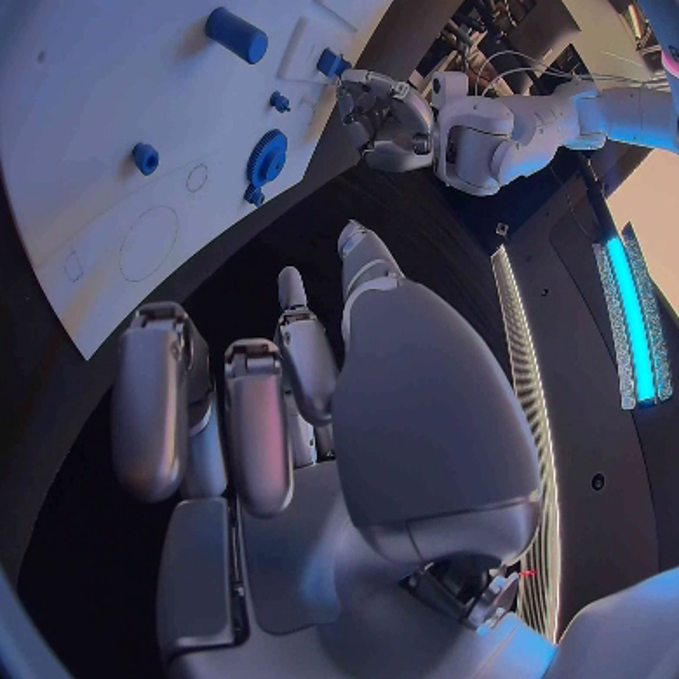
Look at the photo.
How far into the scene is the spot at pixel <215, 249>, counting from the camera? 11.5in
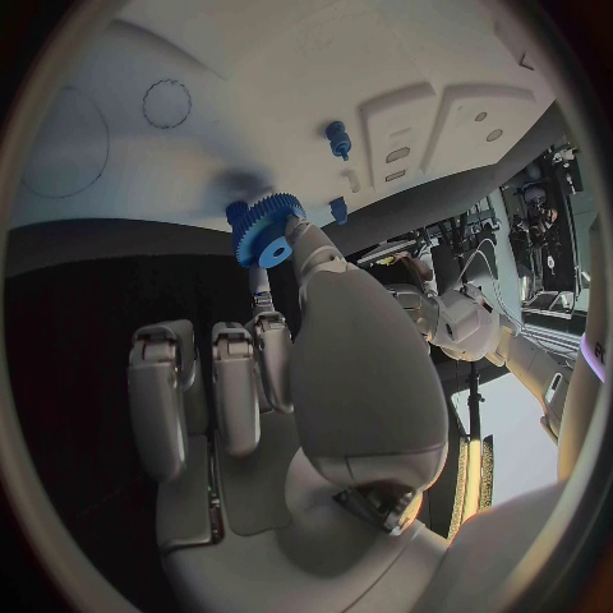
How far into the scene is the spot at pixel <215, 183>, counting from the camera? 4.2in
